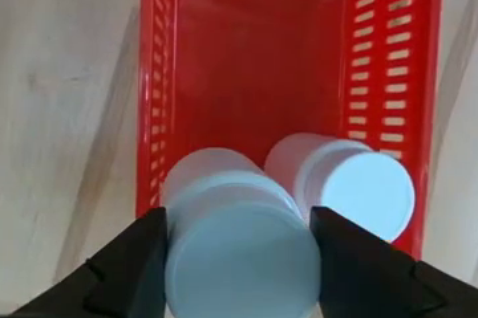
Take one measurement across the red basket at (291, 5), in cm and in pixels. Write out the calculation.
Physical size ≈ 11.0 cm
Opposite edges: (140, 72), (433, 89)
Apparent size = √((433 − 140)² + (89 − 72)²) = 293 px
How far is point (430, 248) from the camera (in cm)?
24.4
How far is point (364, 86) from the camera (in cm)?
20.3
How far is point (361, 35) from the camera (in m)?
0.204
